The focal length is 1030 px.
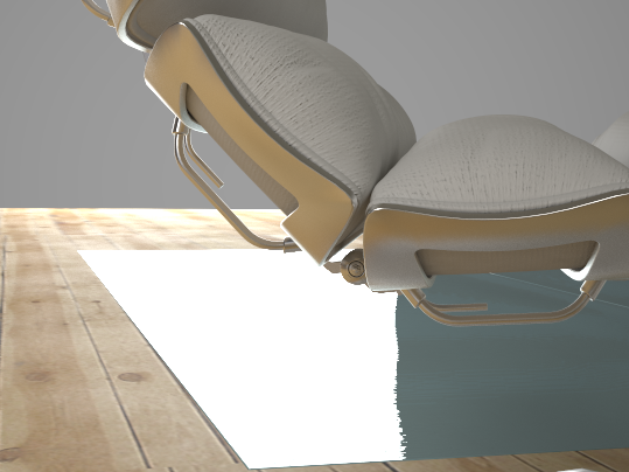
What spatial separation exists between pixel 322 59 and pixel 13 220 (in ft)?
14.9

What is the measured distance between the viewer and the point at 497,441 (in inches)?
48.5

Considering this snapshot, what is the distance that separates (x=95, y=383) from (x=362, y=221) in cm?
93

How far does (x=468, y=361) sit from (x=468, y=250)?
1.25 meters

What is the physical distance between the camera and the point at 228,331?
6.30 feet

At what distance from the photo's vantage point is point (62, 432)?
1.21 metres

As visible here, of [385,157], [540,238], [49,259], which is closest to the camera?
[540,238]

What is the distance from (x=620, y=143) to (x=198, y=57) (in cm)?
42

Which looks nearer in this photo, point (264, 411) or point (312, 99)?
point (312, 99)

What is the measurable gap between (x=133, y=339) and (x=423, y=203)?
1411 millimetres

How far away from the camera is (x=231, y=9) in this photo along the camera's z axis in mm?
610

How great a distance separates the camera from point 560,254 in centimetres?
49

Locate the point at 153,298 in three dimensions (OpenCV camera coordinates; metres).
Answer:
(-0.36, 0.14, 2.32)

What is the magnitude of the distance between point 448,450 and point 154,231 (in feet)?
10.6

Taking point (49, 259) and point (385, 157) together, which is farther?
point (49, 259)

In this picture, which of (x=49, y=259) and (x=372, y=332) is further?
(x=49, y=259)

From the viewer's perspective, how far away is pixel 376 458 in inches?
45.1

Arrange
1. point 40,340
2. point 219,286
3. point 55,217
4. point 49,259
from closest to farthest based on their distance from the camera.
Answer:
point 40,340 < point 219,286 < point 49,259 < point 55,217

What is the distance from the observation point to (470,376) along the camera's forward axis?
62.2 inches

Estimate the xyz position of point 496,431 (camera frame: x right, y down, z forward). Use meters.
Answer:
(0.22, 0.23, 1.27)

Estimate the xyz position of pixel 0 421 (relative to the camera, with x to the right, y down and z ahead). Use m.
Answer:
(-0.38, 0.22, 1.25)

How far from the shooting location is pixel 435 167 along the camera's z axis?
47cm

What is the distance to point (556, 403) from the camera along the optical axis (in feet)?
4.68
